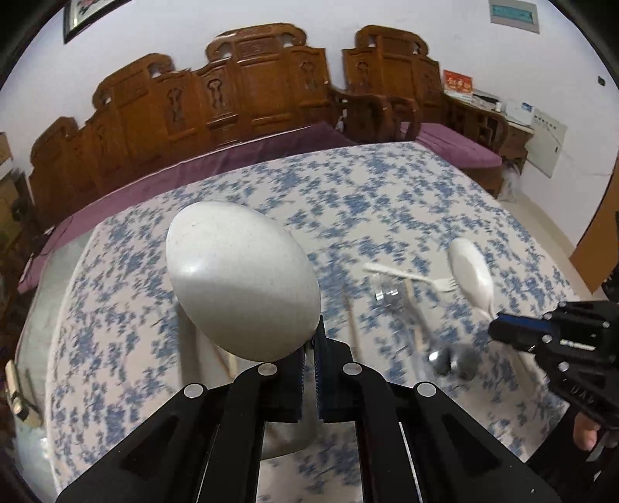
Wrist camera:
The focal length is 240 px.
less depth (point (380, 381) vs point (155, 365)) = point (380, 381)
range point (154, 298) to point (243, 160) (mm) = 766
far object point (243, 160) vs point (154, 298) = point (243, 160)
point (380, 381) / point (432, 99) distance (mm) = 1722
